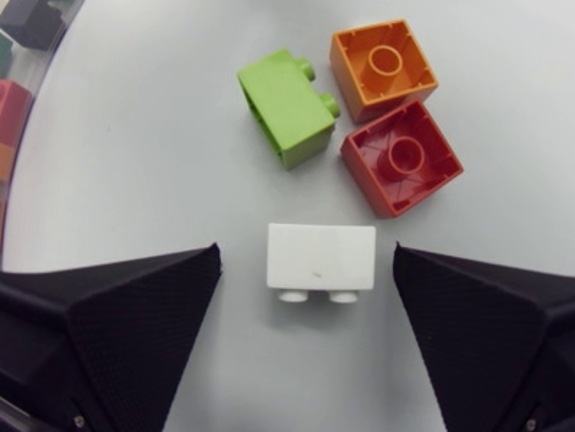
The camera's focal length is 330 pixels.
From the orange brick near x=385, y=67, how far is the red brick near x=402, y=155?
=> 3.6 cm.
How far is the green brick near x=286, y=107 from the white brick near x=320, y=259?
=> 4.7 cm.
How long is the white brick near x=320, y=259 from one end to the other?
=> 3.1 cm.
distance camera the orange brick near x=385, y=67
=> 12.2 cm.
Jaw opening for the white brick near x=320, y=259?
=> 1.9 cm.
